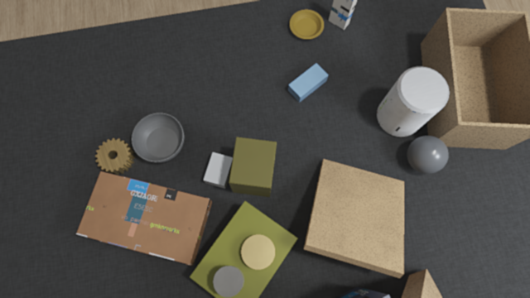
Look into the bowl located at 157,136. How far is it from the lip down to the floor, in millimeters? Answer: 28 mm
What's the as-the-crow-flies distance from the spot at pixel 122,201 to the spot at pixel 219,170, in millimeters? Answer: 150 mm
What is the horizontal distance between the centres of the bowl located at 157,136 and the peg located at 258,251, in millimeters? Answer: 239 mm
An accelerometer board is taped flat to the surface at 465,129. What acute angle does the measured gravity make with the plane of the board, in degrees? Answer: 0°
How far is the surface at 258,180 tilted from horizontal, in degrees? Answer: 0°
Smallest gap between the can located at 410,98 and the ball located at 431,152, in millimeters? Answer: 14 mm
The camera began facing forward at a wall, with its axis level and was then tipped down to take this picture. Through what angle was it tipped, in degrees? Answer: 73°
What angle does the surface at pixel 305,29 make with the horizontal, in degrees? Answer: 0°
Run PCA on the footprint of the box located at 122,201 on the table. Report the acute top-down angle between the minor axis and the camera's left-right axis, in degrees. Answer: 76°
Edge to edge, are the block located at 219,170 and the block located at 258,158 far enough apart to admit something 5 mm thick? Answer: yes
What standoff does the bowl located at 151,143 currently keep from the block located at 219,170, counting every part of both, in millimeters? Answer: 49 mm
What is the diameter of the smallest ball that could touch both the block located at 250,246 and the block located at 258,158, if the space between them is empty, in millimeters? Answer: 18 mm
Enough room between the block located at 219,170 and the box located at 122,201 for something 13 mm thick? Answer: yes
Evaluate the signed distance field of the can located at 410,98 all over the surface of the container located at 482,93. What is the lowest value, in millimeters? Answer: 12 mm
